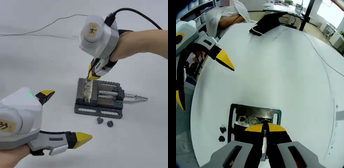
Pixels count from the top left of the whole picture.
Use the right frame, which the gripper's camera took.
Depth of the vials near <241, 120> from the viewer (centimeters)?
13.3 centimeters
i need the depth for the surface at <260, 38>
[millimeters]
296 millimeters
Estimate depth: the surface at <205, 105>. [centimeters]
18.6 centimeters
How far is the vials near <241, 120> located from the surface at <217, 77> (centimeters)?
16.9 centimeters
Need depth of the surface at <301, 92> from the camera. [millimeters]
204 millimeters
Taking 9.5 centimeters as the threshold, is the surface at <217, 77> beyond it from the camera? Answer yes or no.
Yes
